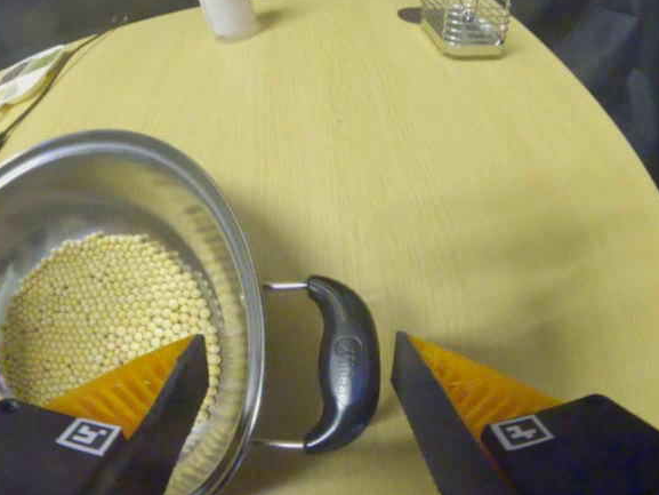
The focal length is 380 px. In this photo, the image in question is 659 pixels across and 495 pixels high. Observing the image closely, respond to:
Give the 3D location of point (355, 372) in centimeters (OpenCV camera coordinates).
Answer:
(1.0, 5.3, 13.1)

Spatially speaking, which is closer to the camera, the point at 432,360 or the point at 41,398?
the point at 432,360

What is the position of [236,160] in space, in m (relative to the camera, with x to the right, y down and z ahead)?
(-0.071, -0.075, 0.271)

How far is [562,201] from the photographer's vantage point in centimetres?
23.1

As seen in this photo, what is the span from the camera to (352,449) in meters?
0.172

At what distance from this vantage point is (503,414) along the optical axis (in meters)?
0.090

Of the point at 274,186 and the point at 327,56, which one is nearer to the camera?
the point at 274,186

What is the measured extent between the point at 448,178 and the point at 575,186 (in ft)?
0.352

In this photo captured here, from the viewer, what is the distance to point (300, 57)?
1.097 feet

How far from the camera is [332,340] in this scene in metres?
0.138

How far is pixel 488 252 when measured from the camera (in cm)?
22.1

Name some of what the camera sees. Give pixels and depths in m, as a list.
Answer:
- pot (114, 145): 0.185 m

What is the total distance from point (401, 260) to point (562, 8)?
65.7 centimetres

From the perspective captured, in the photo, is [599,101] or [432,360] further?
[599,101]

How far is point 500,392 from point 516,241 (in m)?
0.148

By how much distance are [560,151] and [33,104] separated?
2.040 ft

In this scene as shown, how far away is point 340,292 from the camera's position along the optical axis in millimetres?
149

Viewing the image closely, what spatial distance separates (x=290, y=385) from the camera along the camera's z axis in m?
0.192
